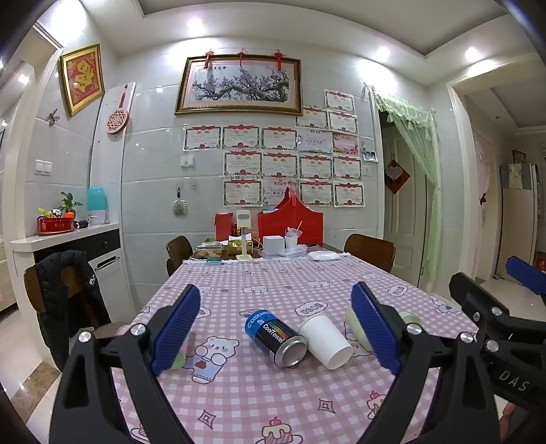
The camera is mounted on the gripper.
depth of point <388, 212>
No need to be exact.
Approximately 2.3 m
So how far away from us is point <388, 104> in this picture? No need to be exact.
Approximately 1.5 m
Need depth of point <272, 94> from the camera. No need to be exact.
Approximately 1.4 m
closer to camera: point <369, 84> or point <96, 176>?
Point <96, 176>
